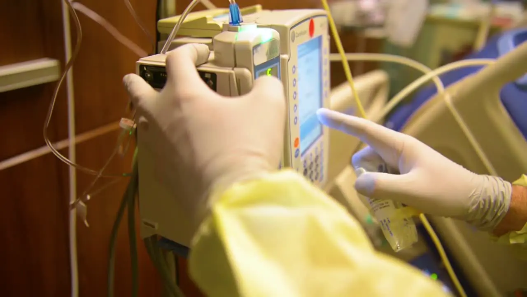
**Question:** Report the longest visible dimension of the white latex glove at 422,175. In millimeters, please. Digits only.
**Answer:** 232

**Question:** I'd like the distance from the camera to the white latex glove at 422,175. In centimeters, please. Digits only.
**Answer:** 58.4

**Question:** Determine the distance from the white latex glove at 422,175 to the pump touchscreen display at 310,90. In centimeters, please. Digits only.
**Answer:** 20.1

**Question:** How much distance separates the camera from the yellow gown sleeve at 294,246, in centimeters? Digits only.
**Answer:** 42.4

